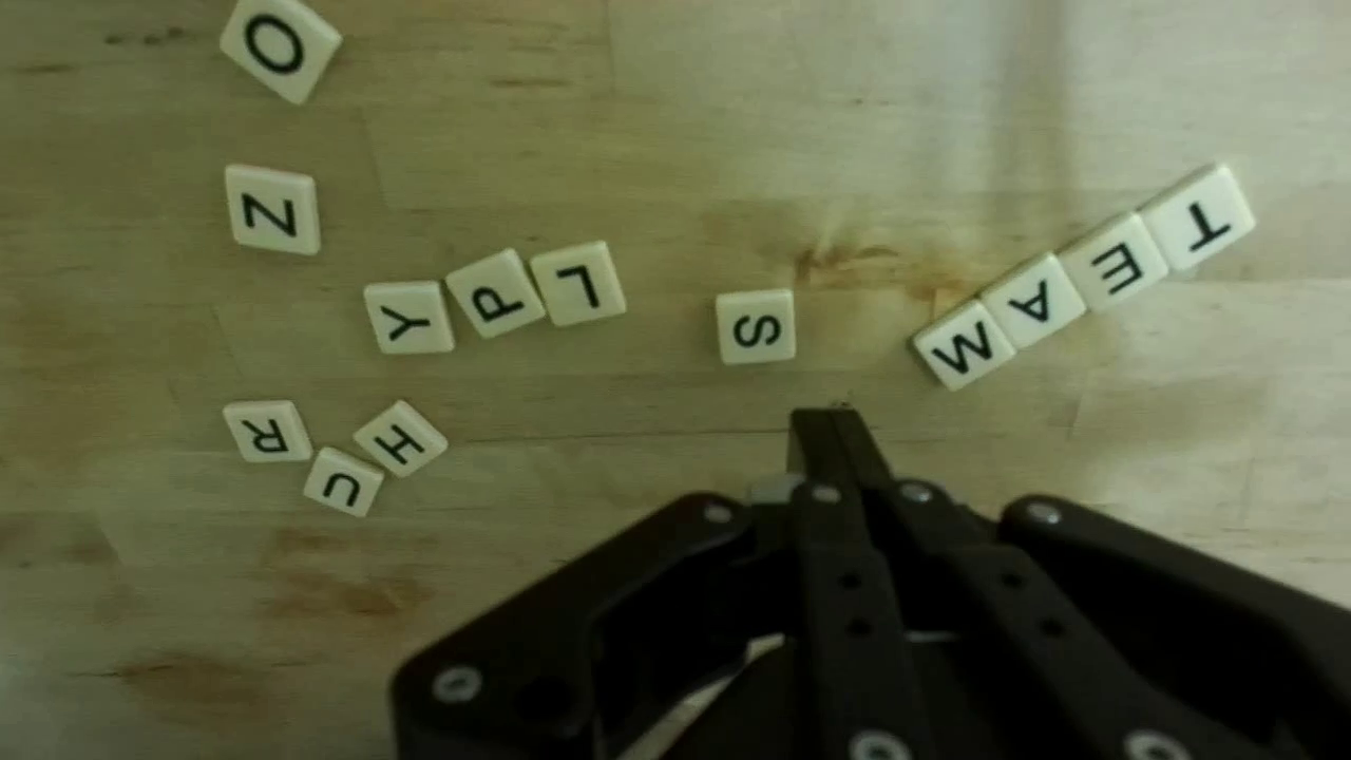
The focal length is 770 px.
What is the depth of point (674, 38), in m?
0.16
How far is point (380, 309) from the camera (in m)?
0.19
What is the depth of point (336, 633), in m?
0.27
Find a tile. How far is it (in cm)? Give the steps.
Position in the image: (574, 270)
Edges: (540, 294), (616, 275)
Span in pixels = √((616 - 540)² + (294 - 275)²) = 78 px
Physical span ≈ 1.9 cm
Depth = focal length · physical span / span in pixels = 770 · 1.9 / 78 = 18.8 cm
